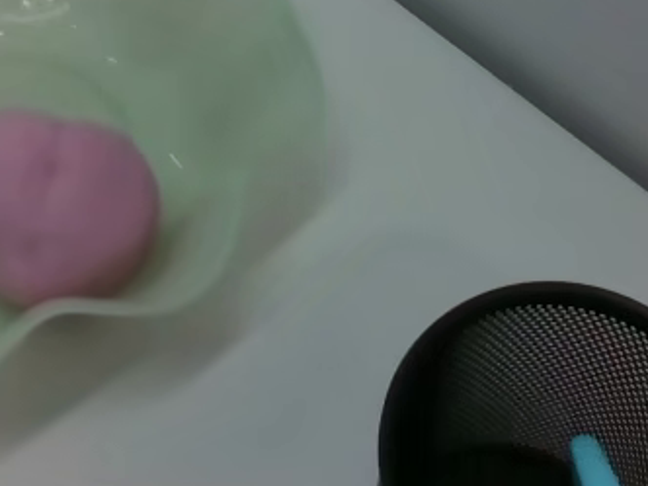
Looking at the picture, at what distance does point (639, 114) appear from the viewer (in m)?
0.395

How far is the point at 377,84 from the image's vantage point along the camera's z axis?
43.1 cm

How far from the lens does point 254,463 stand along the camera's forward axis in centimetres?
35.6

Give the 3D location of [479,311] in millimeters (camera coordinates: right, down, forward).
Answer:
(36, 16, 270)

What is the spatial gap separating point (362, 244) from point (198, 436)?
84 millimetres

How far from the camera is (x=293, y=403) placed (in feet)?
1.200

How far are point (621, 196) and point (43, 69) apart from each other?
0.210 m

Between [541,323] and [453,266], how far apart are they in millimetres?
114

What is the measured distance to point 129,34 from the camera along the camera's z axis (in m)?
0.430

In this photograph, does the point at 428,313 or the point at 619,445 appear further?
the point at 428,313

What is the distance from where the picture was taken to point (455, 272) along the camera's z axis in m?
0.390

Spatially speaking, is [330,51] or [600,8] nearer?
[600,8]

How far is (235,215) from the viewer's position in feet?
1.125

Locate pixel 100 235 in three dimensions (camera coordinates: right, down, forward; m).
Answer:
(-0.065, -0.002, 0.349)

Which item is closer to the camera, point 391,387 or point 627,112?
point 391,387

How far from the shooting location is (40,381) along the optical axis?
0.369 m

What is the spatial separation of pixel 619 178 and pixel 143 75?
0.569 feet
